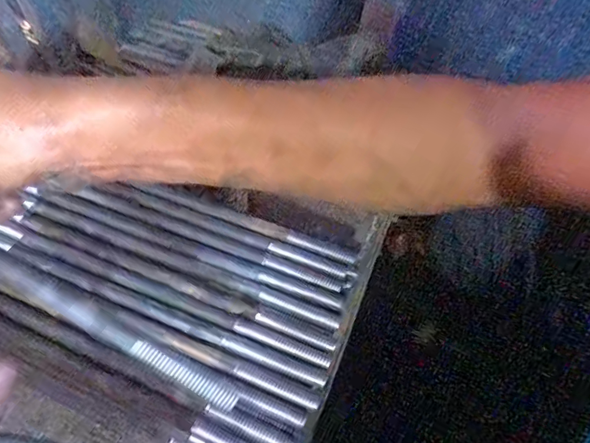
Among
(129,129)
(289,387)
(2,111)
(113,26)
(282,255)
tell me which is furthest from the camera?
(113,26)

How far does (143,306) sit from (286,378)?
0.108m

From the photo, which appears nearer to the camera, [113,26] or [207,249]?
[207,249]

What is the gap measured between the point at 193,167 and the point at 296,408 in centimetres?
15.9

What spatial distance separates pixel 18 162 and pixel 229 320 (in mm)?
164

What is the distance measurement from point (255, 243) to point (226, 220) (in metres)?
0.030

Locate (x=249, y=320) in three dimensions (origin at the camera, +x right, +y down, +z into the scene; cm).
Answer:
(-3.1, 6.8, 30.1)

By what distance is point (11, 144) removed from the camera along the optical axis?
0.591ft

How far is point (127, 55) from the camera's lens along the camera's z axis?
0.790 m

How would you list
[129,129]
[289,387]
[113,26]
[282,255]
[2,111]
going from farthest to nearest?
[113,26], [282,255], [289,387], [129,129], [2,111]

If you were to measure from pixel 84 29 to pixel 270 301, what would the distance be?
2.307 feet

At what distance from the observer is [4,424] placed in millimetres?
202

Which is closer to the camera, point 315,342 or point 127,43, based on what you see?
point 315,342

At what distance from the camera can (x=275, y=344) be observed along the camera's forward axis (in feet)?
0.965

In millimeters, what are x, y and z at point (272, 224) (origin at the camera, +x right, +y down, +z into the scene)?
(-17, 3, 334)

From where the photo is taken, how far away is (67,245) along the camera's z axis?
32.2 cm

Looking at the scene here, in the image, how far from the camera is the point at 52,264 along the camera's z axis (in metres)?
0.312

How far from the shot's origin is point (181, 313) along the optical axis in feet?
0.981

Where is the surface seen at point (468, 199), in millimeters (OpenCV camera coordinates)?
(104, -13, 269)

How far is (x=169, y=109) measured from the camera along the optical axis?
8.08 inches

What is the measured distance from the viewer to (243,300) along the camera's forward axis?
0.307 meters

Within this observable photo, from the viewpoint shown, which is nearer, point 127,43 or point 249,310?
point 249,310

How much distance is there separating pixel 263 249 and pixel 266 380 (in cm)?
9.2
